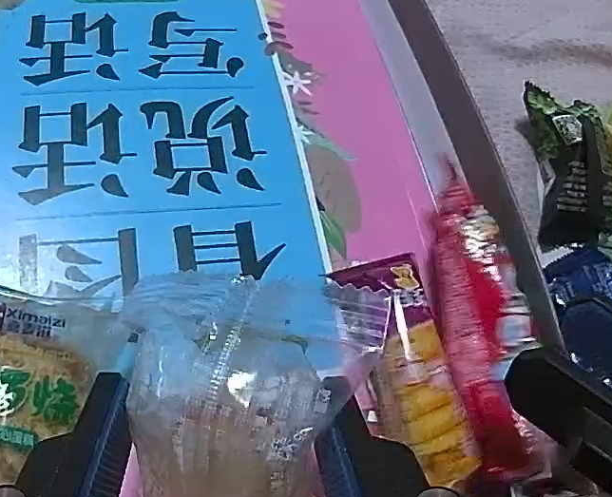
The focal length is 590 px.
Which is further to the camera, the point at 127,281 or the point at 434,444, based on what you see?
the point at 127,281

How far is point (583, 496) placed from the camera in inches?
6.04

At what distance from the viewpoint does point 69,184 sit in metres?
0.17

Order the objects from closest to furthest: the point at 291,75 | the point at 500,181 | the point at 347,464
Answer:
the point at 347,464 < the point at 500,181 < the point at 291,75

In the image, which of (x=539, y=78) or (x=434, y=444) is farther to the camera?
(x=539, y=78)

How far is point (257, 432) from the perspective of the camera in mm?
95

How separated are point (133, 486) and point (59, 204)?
0.09 metres

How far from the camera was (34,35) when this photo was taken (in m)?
0.20

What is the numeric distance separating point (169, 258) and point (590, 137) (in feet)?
0.59

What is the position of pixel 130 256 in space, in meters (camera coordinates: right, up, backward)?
(-0.053, -0.002, -0.172)

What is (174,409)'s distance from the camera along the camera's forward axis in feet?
0.31

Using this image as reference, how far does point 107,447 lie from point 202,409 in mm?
18

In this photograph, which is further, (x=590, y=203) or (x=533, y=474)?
(x=590, y=203)

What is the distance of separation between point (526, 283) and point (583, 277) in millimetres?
44

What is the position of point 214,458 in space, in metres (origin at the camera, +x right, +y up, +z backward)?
(-0.015, -0.036, -0.095)

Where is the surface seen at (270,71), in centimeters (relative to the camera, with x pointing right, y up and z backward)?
(-1.3, 6.9, -22.1)

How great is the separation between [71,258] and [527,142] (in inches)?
7.63

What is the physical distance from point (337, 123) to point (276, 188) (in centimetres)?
4.1

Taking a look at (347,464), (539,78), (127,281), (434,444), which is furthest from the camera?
(539,78)

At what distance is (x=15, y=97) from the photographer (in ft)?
0.60

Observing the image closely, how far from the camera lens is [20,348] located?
0.12m

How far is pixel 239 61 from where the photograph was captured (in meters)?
0.22

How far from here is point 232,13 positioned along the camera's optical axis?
0.23m
